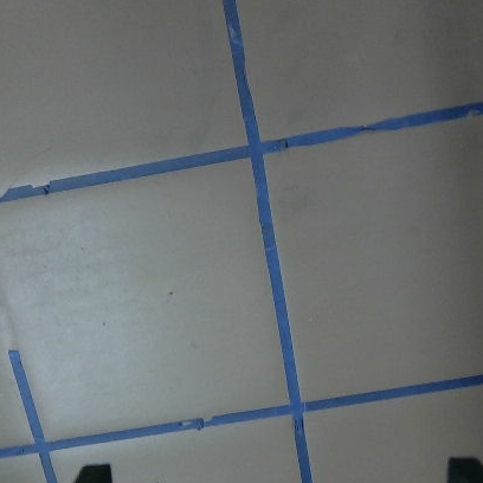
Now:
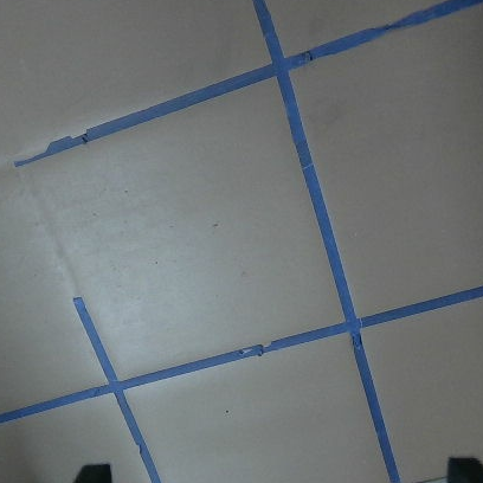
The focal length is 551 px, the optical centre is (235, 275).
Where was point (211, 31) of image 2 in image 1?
[191, 104]
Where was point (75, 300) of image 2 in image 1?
[10, 352]
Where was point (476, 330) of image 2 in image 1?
[415, 426]
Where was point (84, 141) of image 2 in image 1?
[45, 192]
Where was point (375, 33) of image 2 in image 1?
[351, 132]
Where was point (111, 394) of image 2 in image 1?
[36, 455]
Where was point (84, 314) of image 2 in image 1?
[18, 368]
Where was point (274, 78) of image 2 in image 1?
[248, 159]
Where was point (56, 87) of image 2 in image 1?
[23, 134]
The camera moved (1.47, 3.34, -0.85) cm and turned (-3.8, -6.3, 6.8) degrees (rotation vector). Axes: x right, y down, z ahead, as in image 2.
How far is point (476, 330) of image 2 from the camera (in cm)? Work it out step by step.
Match in image 1: (415, 426)
Lens distortion: small
With the camera's turn undone = (415, 426) rotated by (3.8, 6.3, -6.8) degrees = (497, 367)
Parallax in y = 367 − 330 = 37 px
Pixels from centre = 367 − 275 = 92 px
Depth = (focal length × move down − pixels from centre × move ahead) ÷ parallax = (551 × 3.34 − 92 × (-0.85)) ÷ 37 = (1840.34 − (-78.2)) ÷ 37 = 1918.54 ÷ 37 = 51.9 cm
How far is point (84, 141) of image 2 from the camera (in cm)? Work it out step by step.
Match in image 1: (45, 192)
Lens distortion: small
With the camera's turn undone = (45, 192) rotated by (3.8, 6.3, -6.8) degrees = (98, 177)
Parallax in y = 177 − 141 = 36 px
Pixels from centre = 177 − 275 = -98 px
Depth = (focal length × move down − pixels from centre × move ahead) ÷ parallax = (551 × 3.34 − (-98) × (-0.85)) ÷ 36 = (1840.34 − 83.3) ÷ 36 = 1757.04 ÷ 36 = 48.8 cm
